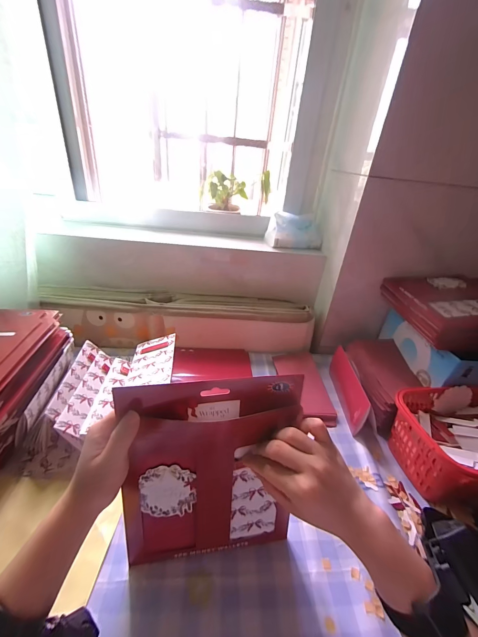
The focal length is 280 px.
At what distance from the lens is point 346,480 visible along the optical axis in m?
0.27

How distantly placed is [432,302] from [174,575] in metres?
0.58

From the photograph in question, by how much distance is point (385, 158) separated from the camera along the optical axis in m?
0.51

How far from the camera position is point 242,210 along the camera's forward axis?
1.04m

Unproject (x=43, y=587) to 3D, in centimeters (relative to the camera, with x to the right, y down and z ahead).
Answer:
(-16.4, 22.5, 23.4)

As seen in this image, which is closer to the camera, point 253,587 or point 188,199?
point 253,587

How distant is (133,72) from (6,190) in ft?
2.03

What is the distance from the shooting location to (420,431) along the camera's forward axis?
0.40 meters

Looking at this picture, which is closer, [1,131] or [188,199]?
[1,131]

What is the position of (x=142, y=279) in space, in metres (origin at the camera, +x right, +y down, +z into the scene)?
(-0.294, -0.120, 0.849)

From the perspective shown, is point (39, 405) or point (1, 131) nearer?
point (39, 405)

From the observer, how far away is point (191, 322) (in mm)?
660

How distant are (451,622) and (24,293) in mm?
794

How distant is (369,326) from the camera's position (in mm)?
686

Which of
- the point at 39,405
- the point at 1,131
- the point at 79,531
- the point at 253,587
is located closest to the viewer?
the point at 79,531

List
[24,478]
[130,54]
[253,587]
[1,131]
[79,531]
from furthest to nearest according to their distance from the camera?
[130,54] → [1,131] → [24,478] → [253,587] → [79,531]

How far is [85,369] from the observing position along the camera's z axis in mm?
487

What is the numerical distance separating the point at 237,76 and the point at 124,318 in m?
0.82

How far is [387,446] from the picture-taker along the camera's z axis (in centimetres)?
49.8

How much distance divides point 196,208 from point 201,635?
993 millimetres

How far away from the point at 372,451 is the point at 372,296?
0.34m

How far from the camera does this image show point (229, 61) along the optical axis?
2.755 feet

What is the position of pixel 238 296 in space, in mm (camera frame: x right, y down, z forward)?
(-2, -57, 714)
